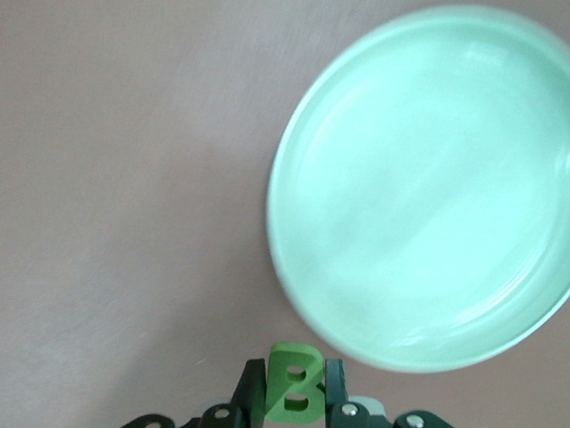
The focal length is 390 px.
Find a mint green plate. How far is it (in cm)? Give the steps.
Position in the image: (436, 190)
Opposite edges: (328, 340), (555, 37)
Apparent size = √((555 − 328)² + (340 − 37)²) = 379 px
Real size ≈ 22.0 cm
Distance = focal length × real size ÷ apparent size = 390 × 22.0 ÷ 379 = 22.6 cm
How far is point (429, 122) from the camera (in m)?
0.221
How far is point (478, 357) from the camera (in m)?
0.239
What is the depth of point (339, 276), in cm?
23.4
